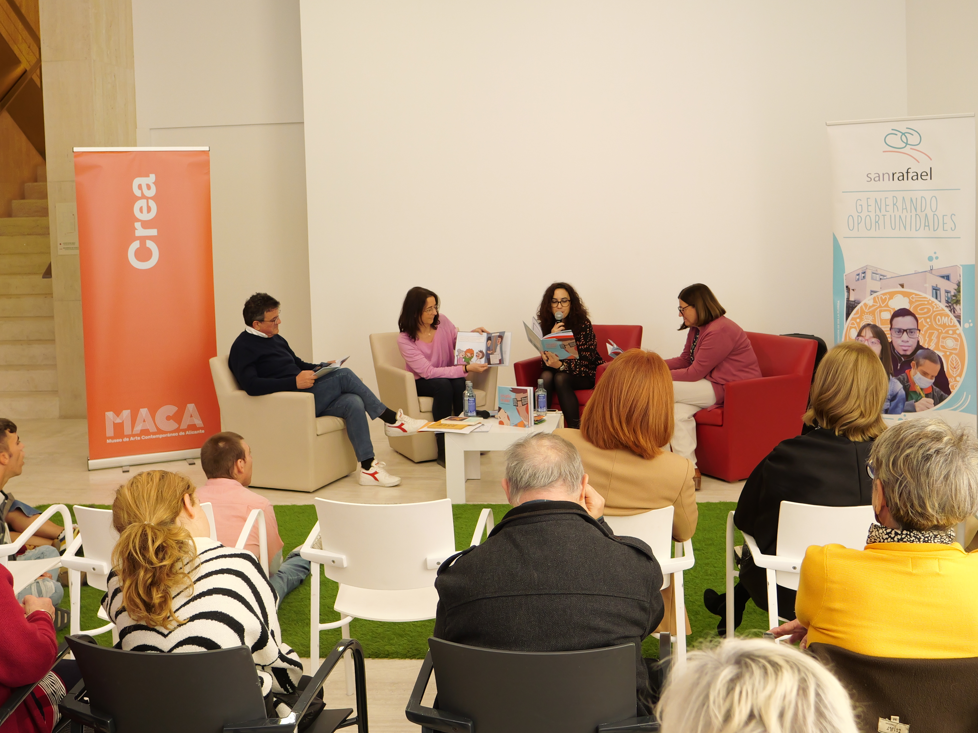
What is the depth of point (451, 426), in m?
5.982
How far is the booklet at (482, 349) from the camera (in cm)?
680.0
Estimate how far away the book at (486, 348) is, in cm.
680.0
